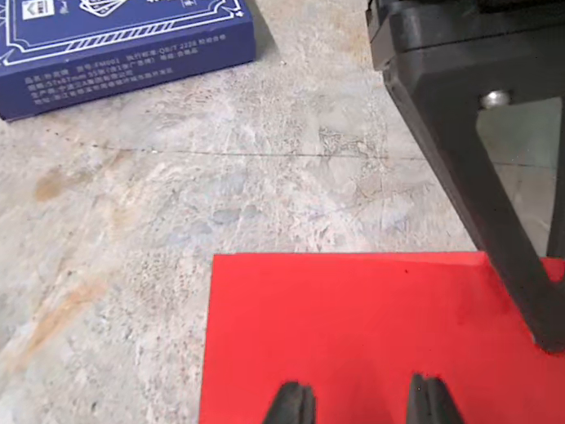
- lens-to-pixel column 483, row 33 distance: 112 mm
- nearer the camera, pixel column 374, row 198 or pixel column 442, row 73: pixel column 442, row 73
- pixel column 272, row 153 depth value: 191 mm
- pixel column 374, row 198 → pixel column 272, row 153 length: 38 mm
